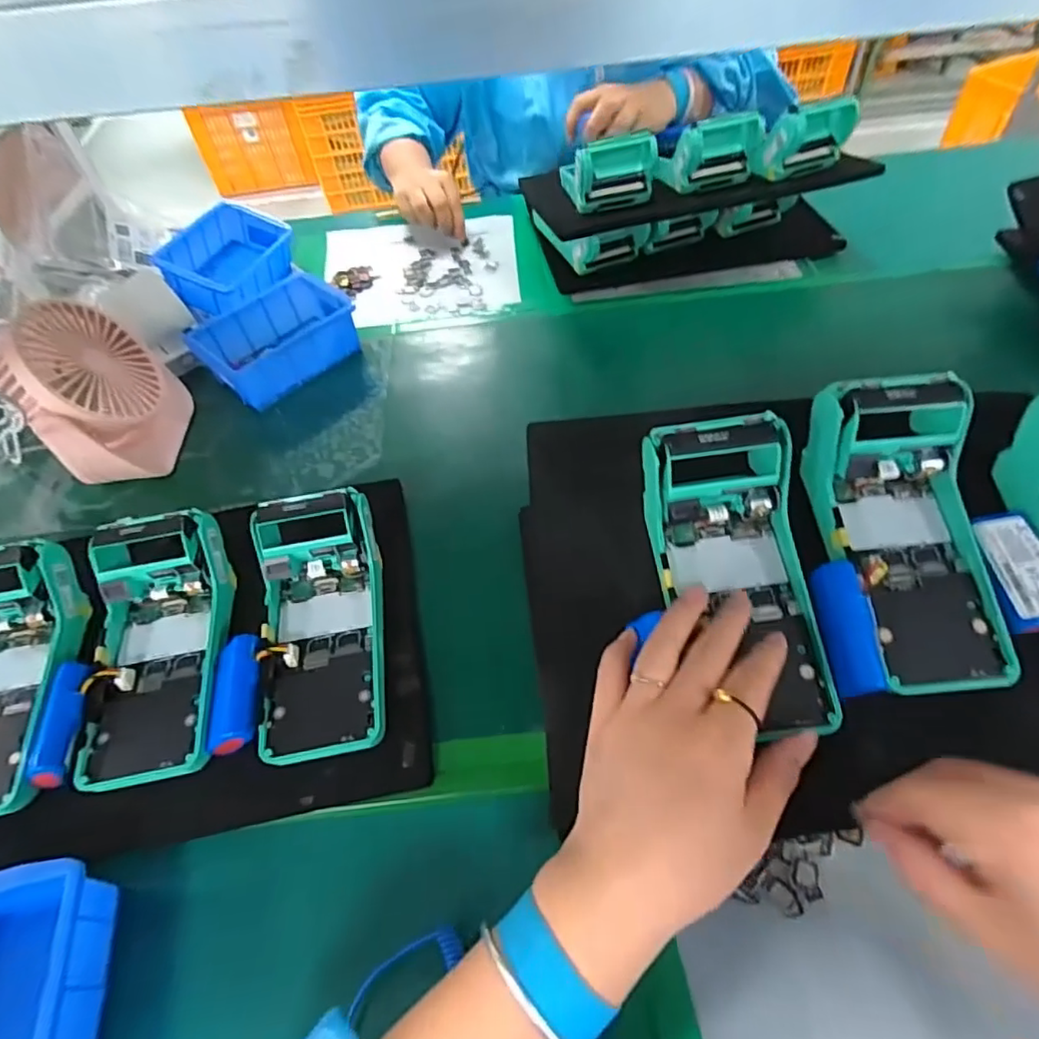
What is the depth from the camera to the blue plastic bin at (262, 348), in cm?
58.7
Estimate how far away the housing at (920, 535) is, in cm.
33.4
